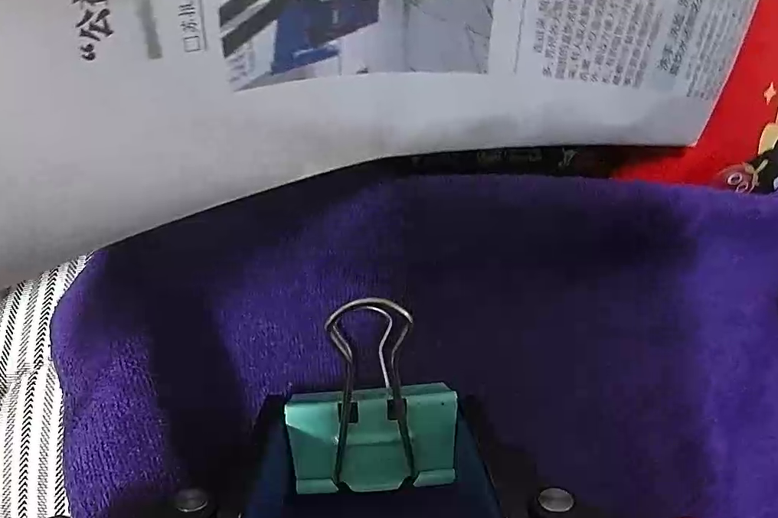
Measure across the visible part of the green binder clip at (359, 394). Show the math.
Physical size: about 4.0 cm
Opposite edges: (292, 397), (453, 391)
Size in pixels = sqrt((453 - 292)^2 + (397 - 391)^2) = 161 px
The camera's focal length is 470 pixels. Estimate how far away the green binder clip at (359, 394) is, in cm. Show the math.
Depth = focal length * physical size / size in pixels = 470 * 4.0 / 161 = 11.7 cm
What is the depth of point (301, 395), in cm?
11.5
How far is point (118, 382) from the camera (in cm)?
9.7
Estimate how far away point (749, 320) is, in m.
0.15
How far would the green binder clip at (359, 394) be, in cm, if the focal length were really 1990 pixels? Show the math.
Depth = focal length * physical size / size in pixels = 1990 * 4.0 / 161 = 49.4 cm
